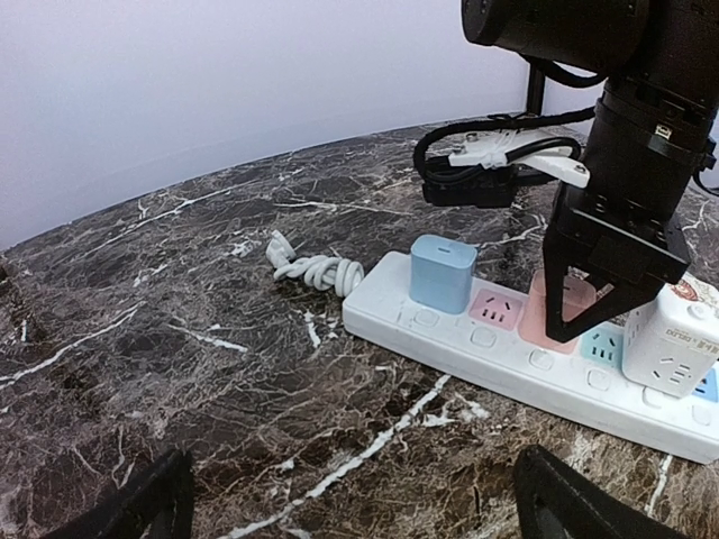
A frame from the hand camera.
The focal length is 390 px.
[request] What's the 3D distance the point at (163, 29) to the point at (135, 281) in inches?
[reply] 14.7 in
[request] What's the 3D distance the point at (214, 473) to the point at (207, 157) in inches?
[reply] 20.1 in
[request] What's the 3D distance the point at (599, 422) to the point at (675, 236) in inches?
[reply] 5.2 in
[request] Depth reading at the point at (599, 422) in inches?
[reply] 7.8 in
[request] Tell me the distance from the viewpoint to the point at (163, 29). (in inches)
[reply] 17.3 in
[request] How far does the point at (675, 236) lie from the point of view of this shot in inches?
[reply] 5.3 in
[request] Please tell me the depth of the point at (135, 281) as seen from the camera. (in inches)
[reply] 14.3 in
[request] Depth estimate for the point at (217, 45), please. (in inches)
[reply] 19.4 in
